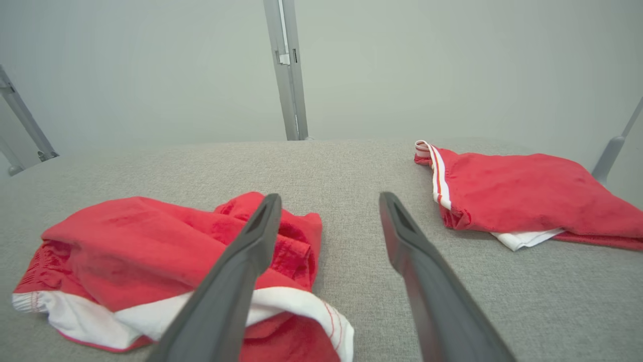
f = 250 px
Input: Let me know the depth of pixel (84, 68). Answer in centimeters. Digits only.
Output: 66.9
Input: Is pixel (146, 194) nearer to the camera than pixel (117, 206), or the other way round?
Output: pixel (117, 206)
Input: Do you think pixel (574, 295) or pixel (449, 187) is closer to the camera?
Output: pixel (574, 295)
Input: Checking: how far is pixel (138, 30) from my camera right now? Answer in centimeters. Digits only.
Output: 59.8
Input: Depth of pixel (287, 250) from the viewer? Answer in centimeters. Digits only.
Output: 18.1
Input: How far is pixel (117, 206) from pixel (84, 68)? Answer in centimeters. Digits only.
Output: 76.7
